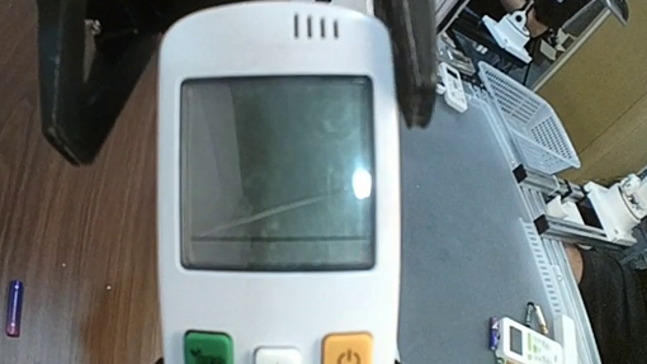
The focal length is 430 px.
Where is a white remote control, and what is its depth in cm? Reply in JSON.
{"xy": [281, 188], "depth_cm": 7.4}
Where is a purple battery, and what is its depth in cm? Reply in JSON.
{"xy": [15, 287], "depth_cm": 28.2}
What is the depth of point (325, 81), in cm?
7.6
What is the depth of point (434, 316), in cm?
44.1
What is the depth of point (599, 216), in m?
0.748
